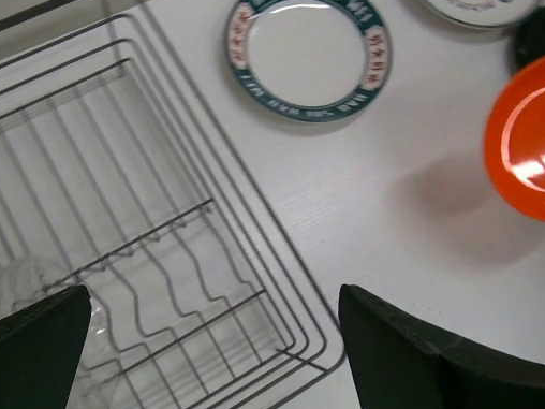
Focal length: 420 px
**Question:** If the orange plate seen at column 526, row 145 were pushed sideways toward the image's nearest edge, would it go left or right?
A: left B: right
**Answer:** B

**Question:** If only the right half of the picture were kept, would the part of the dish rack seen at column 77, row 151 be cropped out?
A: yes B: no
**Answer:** A

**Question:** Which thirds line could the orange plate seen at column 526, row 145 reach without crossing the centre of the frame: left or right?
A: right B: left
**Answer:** A

